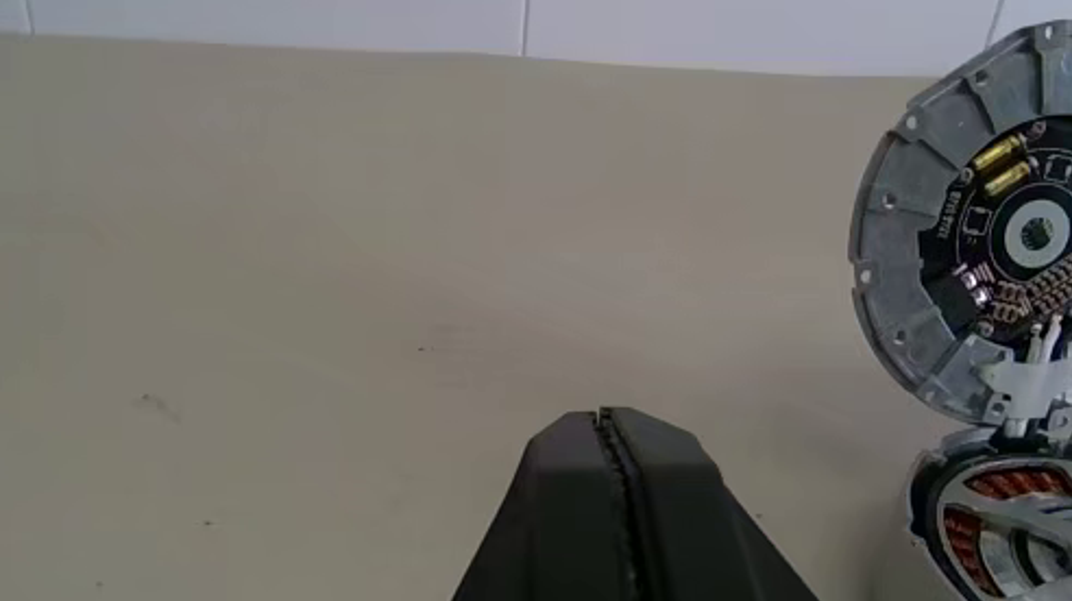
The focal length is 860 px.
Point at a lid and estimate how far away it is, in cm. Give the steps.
Location: (1025, 238)
Endpoints: (1026, 29), (1026, 432)
Apparent size = 432 - 29 = 403 px
Actual size ≈ 9.2 cm
Depth = focal length * actual size / apparent size = 860 * 9.2 / 403 = 19.6 cm
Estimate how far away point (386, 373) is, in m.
0.24
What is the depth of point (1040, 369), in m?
0.20
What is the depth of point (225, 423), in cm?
22.1
